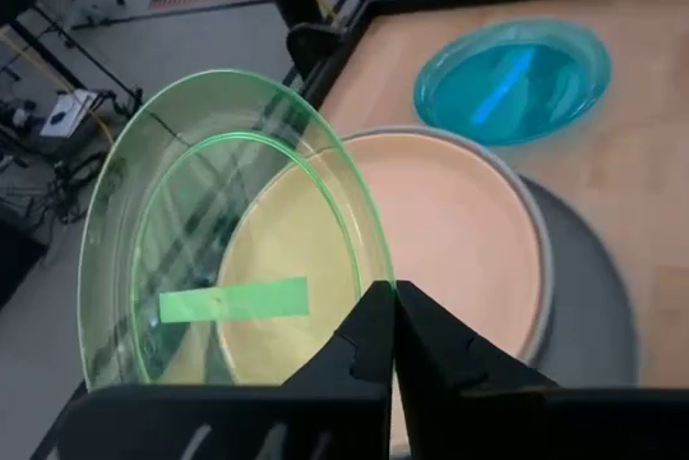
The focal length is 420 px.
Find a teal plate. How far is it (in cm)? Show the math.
Position in the image: (516, 78)
Opposite edges: (416, 107), (609, 58)
Apparent size = sqrt((609 - 416)^2 + (107 - 58)^2) = 199 px
True size ≈ 15.7 cm
Distance = focal length * true size / apparent size = 420 * 15.7 / 199 = 33.1 cm
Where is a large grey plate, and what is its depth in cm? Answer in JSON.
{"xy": [587, 357], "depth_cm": 21.5}
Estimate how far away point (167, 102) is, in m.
0.140
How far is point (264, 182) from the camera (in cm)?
13.3
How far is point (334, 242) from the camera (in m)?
0.126
